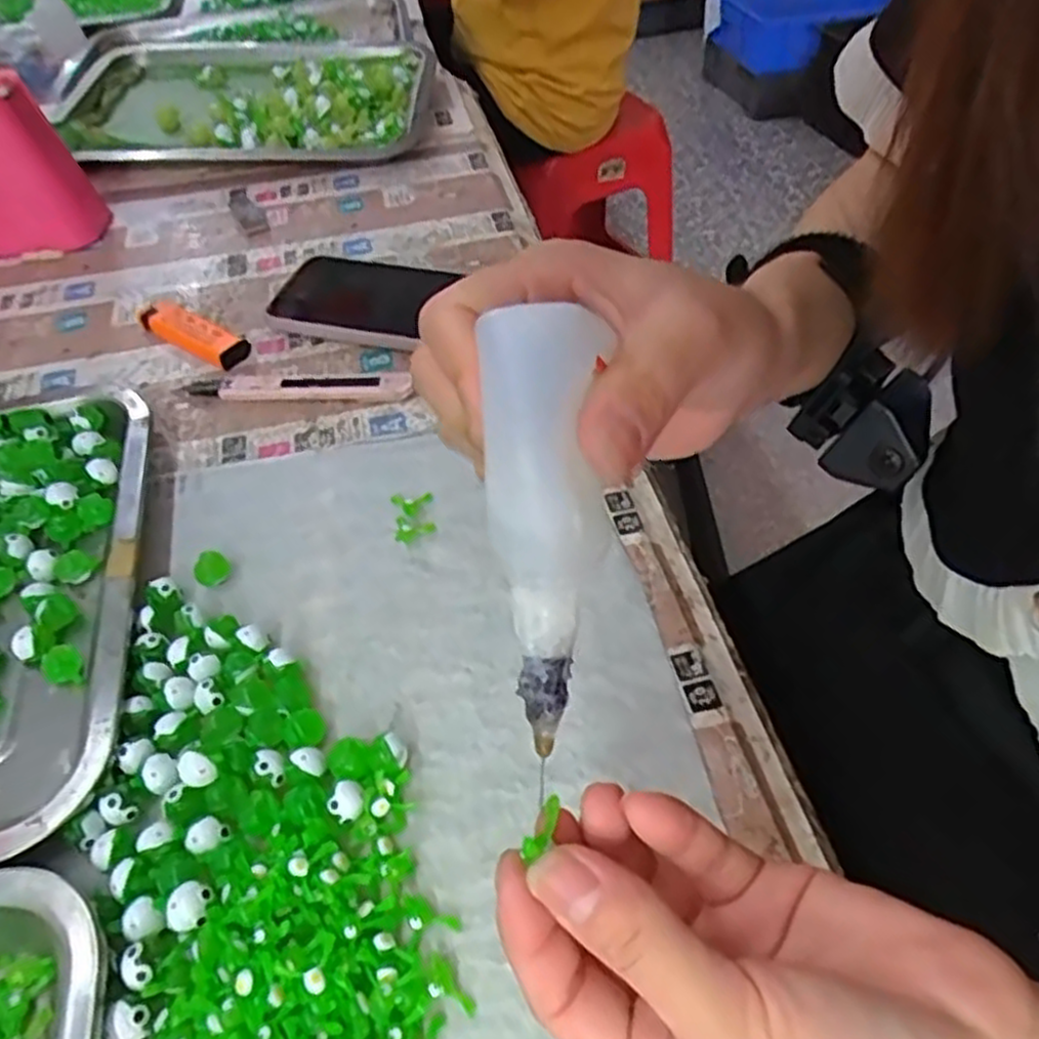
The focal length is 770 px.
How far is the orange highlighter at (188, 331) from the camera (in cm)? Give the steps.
Edges: (145, 309), (244, 360)
Actual size ≈ 6.9 cm
Apparent size = √((244 − 145)² + (360 − 309)²) = 111 px
Distance from the camera = focal length × actual size / apparent size = 770 × 6.9 / 111 = 47.9 cm
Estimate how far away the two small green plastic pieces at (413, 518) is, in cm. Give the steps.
Edges: (408, 498), (408, 545)
Actual size ≈ 2.3 cm
Apparent size = 545 − 498 = 47 px
Distance from the camera = focal length × actual size / apparent size = 770 × 2.3 / 47 = 37.7 cm
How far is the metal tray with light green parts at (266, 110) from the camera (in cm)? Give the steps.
Edges: (63, 102), (427, 102)
Actual size ≈ 31.4 cm
Apparent size = 427 − 63 = 364 px
Distance from the camera = focal length × actual size / apparent size = 770 × 31.4 / 364 = 66.4 cm
